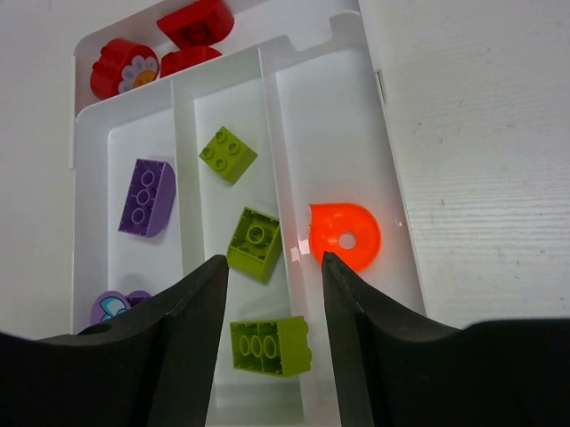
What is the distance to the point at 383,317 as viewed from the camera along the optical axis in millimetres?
81

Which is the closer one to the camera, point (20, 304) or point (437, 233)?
point (437, 233)

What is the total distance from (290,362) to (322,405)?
0.203 feet

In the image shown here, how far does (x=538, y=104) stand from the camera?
22.8 cm

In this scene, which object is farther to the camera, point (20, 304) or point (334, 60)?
point (20, 304)

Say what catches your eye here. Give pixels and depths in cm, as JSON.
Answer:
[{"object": "tray", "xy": [381, 178], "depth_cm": 24.9}]

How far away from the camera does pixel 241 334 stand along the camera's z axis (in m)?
0.239

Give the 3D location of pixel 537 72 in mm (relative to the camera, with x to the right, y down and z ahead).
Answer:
(167, -96, 232)

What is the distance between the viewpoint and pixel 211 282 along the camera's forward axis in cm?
12.0

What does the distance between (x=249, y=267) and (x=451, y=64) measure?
0.205 m

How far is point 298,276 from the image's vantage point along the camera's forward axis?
24.4 centimetres

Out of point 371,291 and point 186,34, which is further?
point 186,34

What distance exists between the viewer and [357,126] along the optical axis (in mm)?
262

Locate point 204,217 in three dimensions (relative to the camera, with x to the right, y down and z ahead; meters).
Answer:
(-0.068, 0.001, 0.291)

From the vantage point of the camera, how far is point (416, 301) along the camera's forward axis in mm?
227

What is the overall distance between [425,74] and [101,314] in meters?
0.304

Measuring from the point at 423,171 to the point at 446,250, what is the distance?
2.22 inches

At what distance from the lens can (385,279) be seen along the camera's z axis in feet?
0.773
